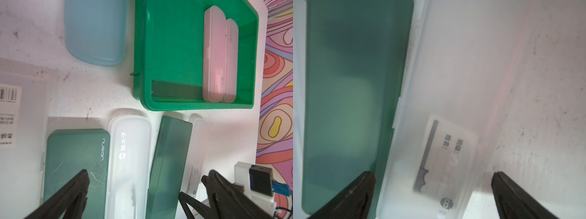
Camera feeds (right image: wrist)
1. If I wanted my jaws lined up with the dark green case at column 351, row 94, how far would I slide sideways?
Estimate: 2.8 inches to the left.
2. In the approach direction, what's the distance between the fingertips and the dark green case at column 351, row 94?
Approximately 1.2 inches.
